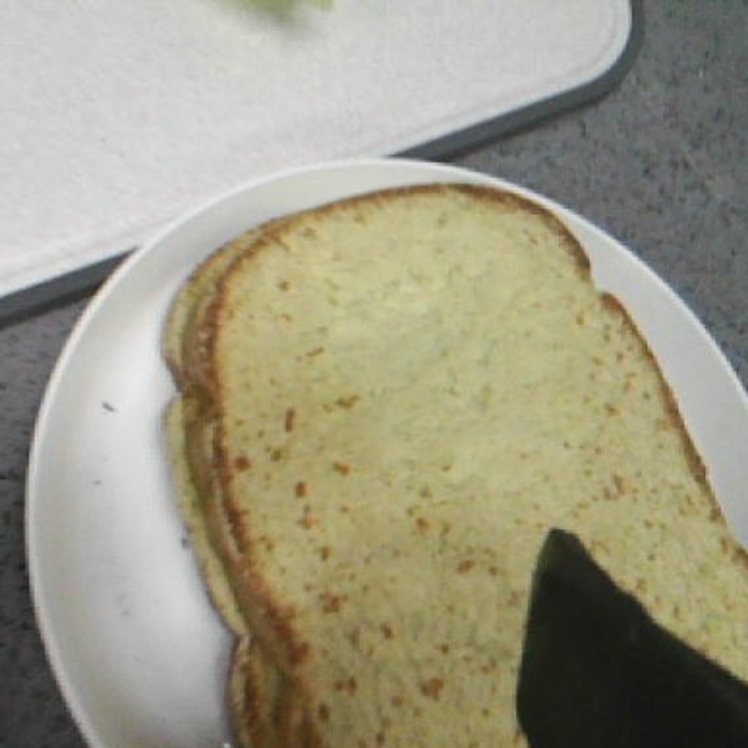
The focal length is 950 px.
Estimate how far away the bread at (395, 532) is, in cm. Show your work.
Actual span ≈ 11.0 cm
Edge pixels: (231, 605), (677, 409)
Apparent span = √((677 - 231)² + (605 - 409)²) = 487 px
Distance from the camera = focal length · actual span / apparent span = 950 · 11.0 / 487 = 21.5 cm
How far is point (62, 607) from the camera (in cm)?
19.9
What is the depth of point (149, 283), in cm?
22.2
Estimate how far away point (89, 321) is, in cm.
21.3
